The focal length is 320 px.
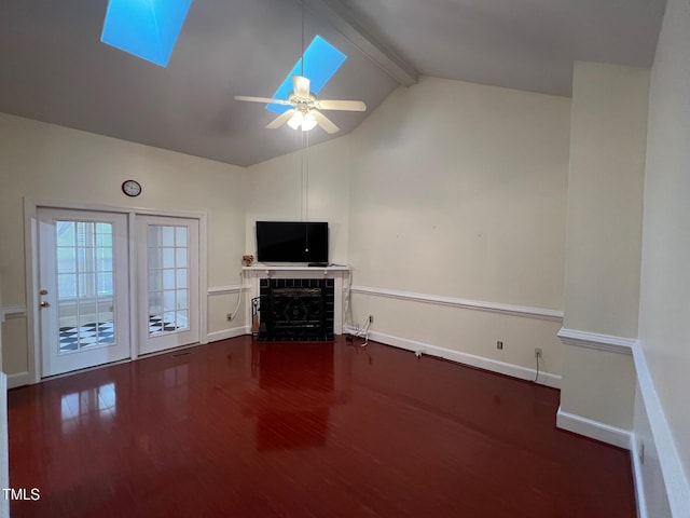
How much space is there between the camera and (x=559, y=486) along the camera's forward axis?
196 cm

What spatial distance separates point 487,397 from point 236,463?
2346 millimetres

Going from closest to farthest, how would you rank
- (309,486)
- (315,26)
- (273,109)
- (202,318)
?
1. (309,486)
2. (315,26)
3. (273,109)
4. (202,318)

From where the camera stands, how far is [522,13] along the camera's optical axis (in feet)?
6.89

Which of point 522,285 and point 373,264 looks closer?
point 522,285

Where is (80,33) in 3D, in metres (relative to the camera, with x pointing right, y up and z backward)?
(-2.13, 1.81, -2.54)

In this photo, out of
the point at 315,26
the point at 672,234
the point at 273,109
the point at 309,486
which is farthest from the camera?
the point at 273,109

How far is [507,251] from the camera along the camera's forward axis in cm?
351

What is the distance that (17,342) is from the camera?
321cm

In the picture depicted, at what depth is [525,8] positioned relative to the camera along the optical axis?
2033mm

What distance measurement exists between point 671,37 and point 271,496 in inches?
120

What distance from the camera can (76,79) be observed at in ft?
9.52

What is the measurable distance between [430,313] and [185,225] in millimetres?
3631

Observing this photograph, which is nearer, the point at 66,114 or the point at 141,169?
the point at 66,114

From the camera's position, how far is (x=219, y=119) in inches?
151

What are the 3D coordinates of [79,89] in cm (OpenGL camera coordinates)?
(-253, 161, -300)

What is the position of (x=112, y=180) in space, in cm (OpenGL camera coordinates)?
(-279, 94, -379)

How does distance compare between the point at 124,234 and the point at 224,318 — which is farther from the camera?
the point at 224,318

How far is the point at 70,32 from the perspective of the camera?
2.52 metres

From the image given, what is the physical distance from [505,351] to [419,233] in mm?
1738

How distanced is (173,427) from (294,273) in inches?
109

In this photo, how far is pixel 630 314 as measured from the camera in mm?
2229

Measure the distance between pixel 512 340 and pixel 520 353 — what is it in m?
0.15
